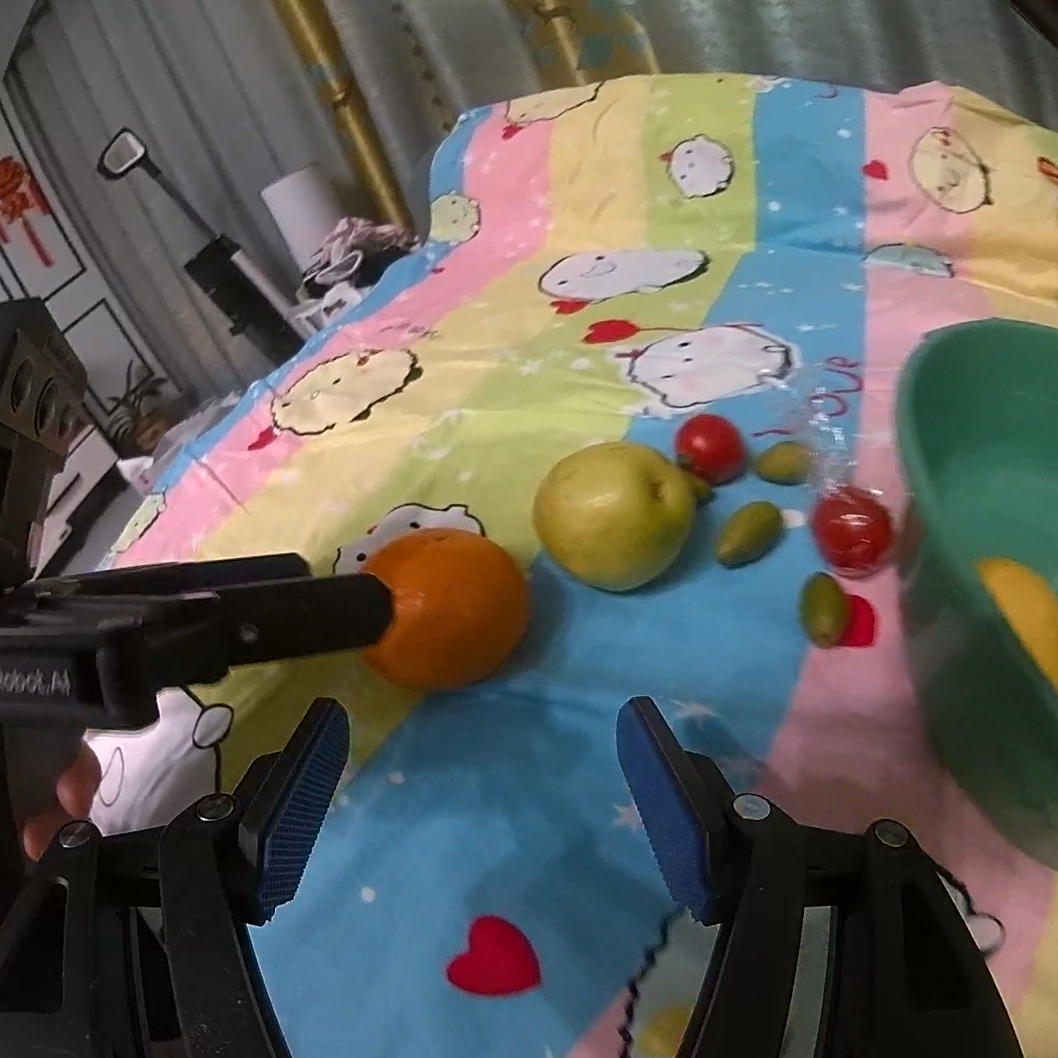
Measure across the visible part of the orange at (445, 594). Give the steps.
Actual span ≈ 5.4 cm
Endpoints: (445, 528), (447, 689)
Span in pixels = √((447 - 445)² + (689 - 528)²) = 161 px
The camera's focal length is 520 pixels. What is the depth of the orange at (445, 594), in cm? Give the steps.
Depth = focal length · actual span / span in pixels = 520 · 5.4 / 161 = 17.4 cm
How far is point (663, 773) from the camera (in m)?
0.086
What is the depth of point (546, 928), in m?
0.118
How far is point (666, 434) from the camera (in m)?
0.242
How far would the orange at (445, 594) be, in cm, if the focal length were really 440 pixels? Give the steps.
Depth = focal length · actual span / span in pixels = 440 · 5.4 / 161 = 14.8 cm
